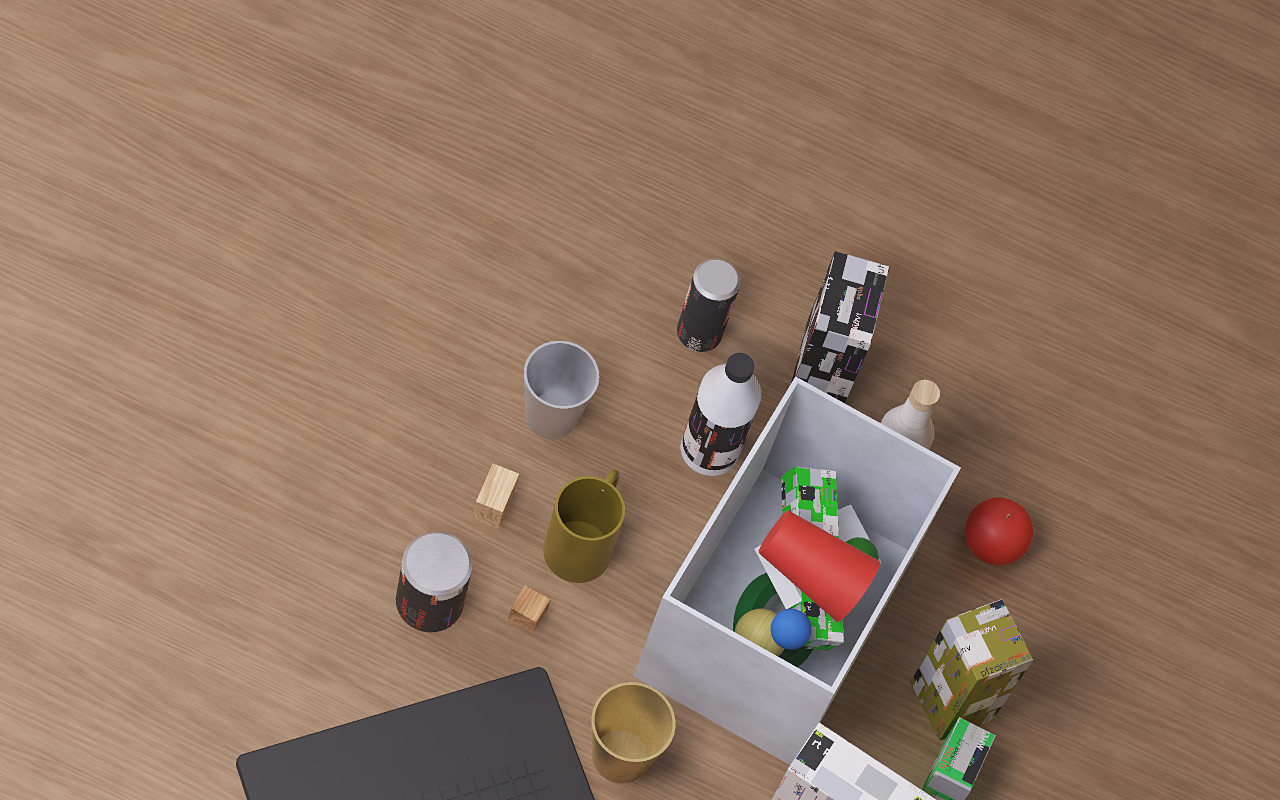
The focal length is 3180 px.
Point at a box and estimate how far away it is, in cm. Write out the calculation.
Pixel: (841, 324)
Endpoints: (810, 313), (871, 337)
Size in the image = √((871 − 810)² + (337 − 313)²) = 66 px
True size ≈ 7.4 cm
Depth = focal length × true size / size in the image = 3180 × 7.4 / 66 = 356.5 cm
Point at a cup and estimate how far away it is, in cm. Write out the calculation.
Pixel: (630, 730)
Endpoints: (633, 682), (633, 780)
Size in the image = 780 − 682 = 98 px
True size ≈ 10.3 cm
Depth = focal length × true size / size in the image = 3180 × 10.3 / 98 = 334.2 cm
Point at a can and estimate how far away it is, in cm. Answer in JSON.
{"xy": [708, 305], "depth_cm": 352.6}
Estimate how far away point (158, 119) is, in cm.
366.8
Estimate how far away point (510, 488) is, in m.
3.470
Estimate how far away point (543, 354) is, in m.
3.501
